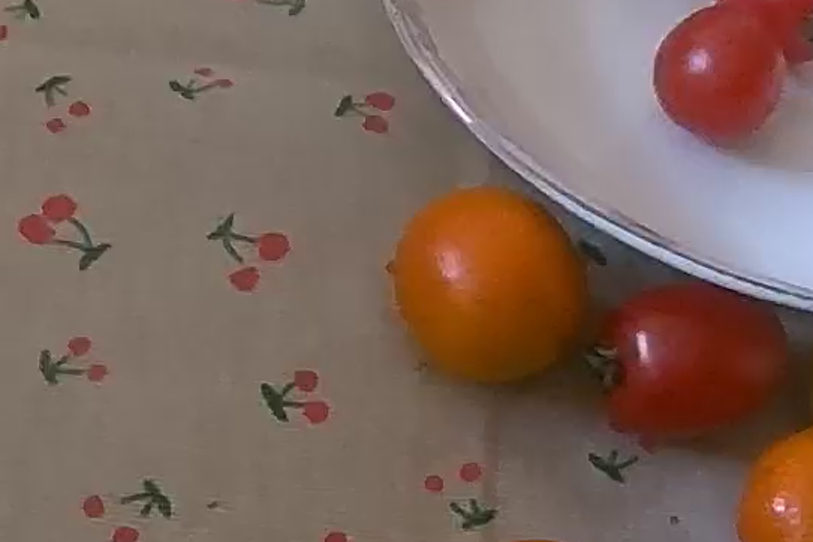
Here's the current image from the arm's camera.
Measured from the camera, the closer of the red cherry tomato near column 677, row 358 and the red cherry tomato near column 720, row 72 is the red cherry tomato near column 677, row 358.
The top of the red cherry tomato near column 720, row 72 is three centimetres above the table.
